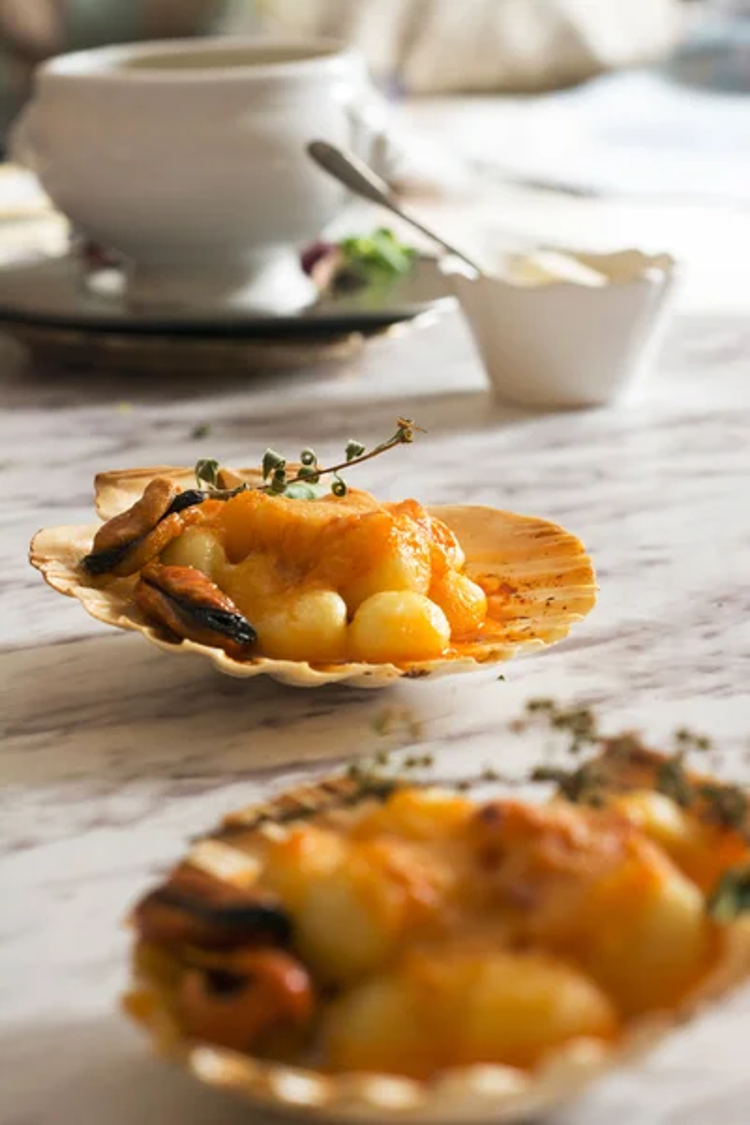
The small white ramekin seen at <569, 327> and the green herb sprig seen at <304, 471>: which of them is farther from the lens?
small white ramekin
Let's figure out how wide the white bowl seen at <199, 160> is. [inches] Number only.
4.5
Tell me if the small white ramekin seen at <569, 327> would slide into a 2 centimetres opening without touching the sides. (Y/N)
N
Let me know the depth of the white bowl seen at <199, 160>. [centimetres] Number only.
88.8
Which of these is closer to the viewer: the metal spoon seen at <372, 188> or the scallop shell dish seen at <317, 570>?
scallop shell dish
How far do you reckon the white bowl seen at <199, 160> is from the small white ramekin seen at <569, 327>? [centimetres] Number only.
13.3
